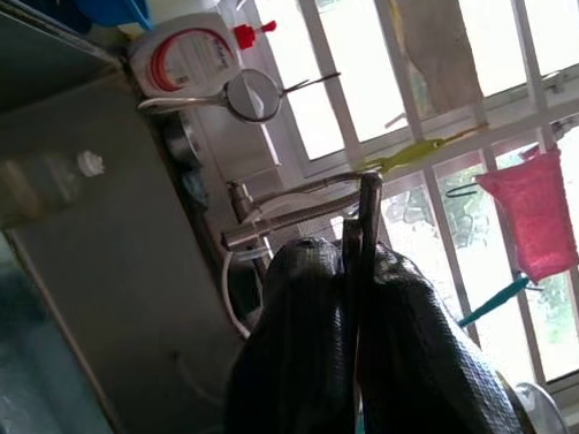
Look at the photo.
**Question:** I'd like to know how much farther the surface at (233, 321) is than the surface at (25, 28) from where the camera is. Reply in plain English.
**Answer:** It's 30.7 centimeters farther away.

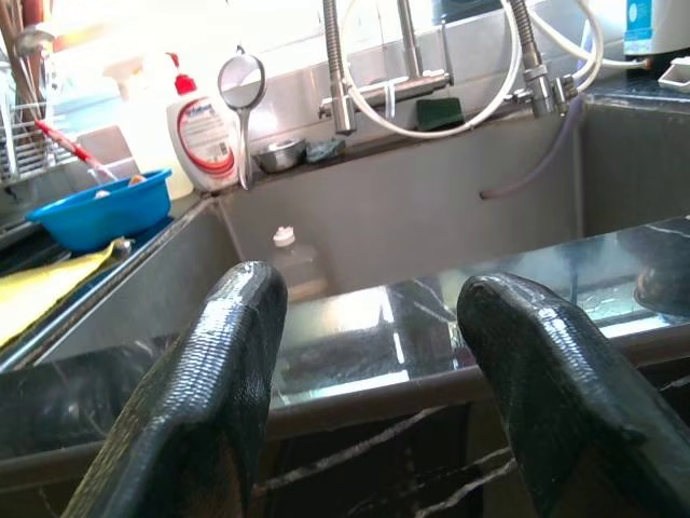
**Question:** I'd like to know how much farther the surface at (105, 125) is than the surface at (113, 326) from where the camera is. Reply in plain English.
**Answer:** It's 29.3 centimeters farther away.

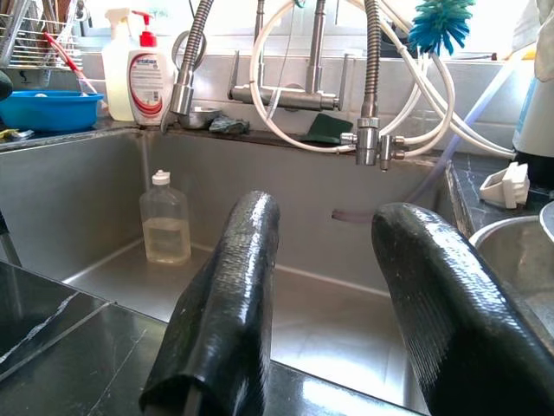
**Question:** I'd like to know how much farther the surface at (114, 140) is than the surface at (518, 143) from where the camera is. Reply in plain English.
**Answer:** It's 20.9 centimeters farther away.

